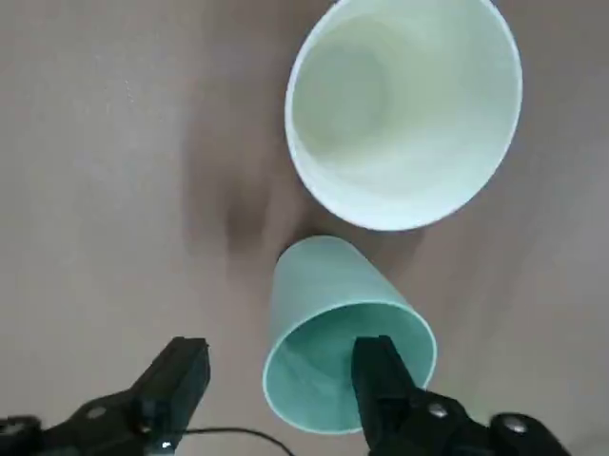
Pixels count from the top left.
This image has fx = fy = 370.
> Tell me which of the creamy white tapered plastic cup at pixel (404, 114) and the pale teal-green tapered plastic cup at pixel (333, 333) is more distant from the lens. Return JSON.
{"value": "pale teal-green tapered plastic cup"}
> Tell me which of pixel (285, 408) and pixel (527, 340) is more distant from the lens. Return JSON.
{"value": "pixel (527, 340)"}
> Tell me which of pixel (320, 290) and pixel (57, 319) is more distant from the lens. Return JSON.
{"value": "pixel (57, 319)"}
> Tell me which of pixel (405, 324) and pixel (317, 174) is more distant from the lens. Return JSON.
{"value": "pixel (405, 324)"}
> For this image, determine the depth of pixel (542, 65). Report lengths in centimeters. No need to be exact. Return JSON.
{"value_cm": 20}
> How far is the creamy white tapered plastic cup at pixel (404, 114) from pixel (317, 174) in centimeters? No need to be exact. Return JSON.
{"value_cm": 6}
